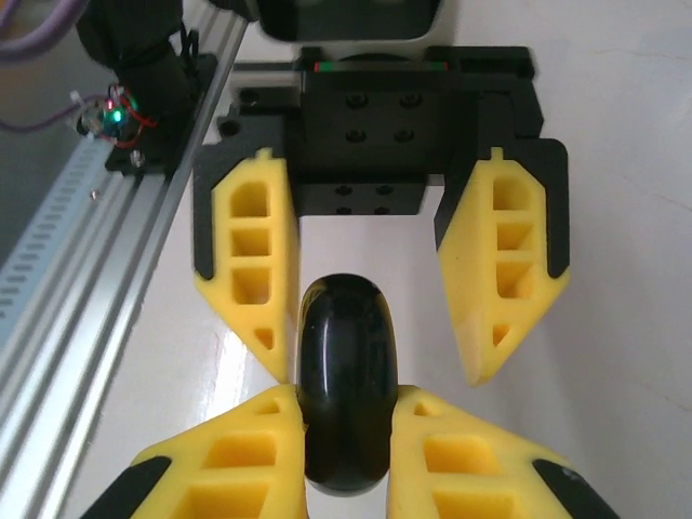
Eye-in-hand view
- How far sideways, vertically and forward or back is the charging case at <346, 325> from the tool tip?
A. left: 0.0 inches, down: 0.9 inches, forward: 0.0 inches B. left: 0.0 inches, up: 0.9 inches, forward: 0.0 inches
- B
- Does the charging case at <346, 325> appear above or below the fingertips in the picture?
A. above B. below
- A
